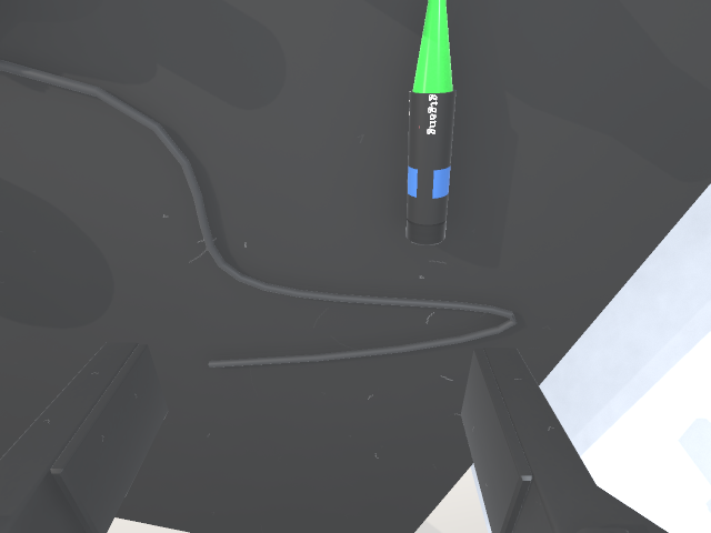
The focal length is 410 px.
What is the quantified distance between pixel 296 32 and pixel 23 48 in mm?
109

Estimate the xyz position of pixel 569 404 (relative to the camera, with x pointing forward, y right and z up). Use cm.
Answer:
(40.3, 21.0, -13.6)

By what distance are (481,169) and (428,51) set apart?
5.9 cm

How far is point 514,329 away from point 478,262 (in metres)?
0.051

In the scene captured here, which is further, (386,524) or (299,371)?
(386,524)

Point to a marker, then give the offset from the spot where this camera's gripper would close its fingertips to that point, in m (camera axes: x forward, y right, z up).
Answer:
(430, 132), offset (0.065, 0.039, 0.079)

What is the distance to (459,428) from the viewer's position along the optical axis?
0.272 m

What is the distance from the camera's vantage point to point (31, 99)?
0.565 ft

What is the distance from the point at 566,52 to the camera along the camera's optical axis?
16.4cm

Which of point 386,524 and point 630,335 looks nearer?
point 386,524

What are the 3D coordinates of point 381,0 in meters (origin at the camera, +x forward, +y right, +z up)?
(0.155, 0.010, 0.101)

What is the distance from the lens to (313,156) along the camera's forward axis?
18.4 centimetres

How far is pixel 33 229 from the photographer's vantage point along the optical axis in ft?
0.661

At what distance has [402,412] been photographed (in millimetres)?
265

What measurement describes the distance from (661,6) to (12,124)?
10.54 inches

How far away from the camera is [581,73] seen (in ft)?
0.549

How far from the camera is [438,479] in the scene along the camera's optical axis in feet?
0.982

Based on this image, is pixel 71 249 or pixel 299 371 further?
pixel 299 371
